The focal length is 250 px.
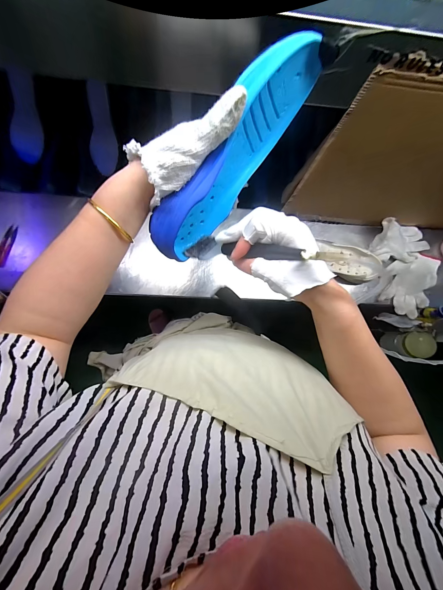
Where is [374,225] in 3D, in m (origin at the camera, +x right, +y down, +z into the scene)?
(0.402, -0.183, 0.667)

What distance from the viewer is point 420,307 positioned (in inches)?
25.61

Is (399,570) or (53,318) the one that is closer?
(399,570)

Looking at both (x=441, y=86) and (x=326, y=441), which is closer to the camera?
(x=326, y=441)

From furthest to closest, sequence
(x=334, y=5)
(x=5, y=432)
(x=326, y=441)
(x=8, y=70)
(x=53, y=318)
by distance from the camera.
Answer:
(x=8, y=70), (x=334, y=5), (x=53, y=318), (x=326, y=441), (x=5, y=432)

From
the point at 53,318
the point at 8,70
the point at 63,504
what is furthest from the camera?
the point at 8,70

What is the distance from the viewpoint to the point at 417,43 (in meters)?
0.261

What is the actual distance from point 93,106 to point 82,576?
0.825 meters

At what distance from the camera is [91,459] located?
0.163m

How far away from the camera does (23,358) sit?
21.8cm

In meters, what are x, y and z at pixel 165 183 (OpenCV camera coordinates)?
(-0.055, -0.110, 0.249)

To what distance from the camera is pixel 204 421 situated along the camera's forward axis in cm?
19.4

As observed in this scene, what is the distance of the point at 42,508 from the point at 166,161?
262 millimetres

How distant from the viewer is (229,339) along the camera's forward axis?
30.3 centimetres

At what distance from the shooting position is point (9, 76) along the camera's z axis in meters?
0.584

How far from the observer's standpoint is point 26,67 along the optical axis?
579mm

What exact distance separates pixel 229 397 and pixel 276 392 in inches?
1.90

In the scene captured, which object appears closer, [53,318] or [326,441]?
[326,441]

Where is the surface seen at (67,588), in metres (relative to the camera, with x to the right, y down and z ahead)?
(-0.072, 0.138, 0.117)

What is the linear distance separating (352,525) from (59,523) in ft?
0.579

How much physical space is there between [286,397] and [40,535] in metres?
0.190

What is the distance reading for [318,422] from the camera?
0.710 feet

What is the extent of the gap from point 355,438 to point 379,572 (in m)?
0.081
